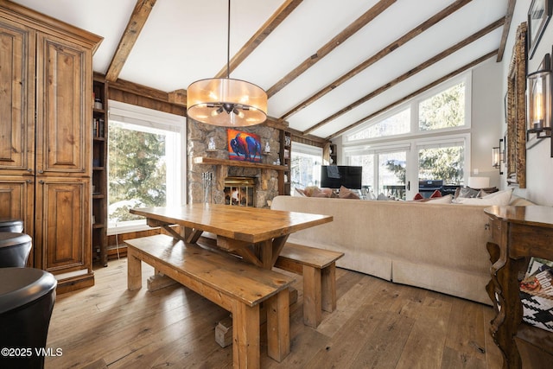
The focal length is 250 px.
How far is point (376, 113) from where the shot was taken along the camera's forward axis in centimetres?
682

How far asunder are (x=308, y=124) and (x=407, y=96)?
8.48ft

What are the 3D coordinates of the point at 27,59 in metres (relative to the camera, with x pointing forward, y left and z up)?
(1.94, 1.96, 0.98)

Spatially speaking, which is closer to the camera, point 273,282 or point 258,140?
point 273,282

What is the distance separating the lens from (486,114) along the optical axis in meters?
5.47

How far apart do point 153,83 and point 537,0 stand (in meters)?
4.24

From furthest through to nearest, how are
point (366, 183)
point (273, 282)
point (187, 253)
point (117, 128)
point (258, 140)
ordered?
point (366, 183)
point (258, 140)
point (117, 128)
point (187, 253)
point (273, 282)

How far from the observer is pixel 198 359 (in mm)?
1309

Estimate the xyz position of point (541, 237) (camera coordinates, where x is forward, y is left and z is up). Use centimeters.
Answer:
(92, -99, -20)

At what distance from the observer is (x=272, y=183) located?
566cm

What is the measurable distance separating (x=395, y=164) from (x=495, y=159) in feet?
6.93

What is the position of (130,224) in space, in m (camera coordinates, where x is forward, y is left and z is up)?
(3.53, 2.09, -0.57)

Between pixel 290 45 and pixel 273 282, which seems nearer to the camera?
pixel 273 282

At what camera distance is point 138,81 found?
136 inches

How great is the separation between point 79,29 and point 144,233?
2.55 m

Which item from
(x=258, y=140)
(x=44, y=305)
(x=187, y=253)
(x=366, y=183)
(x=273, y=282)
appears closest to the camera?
(x=44, y=305)

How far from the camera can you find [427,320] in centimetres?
167

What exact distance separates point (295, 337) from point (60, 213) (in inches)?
85.1

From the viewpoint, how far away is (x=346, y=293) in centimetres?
208

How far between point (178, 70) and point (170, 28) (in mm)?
712

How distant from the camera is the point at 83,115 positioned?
2232 mm

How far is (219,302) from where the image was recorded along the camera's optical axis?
49.9 inches

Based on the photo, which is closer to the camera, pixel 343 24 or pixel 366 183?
pixel 343 24
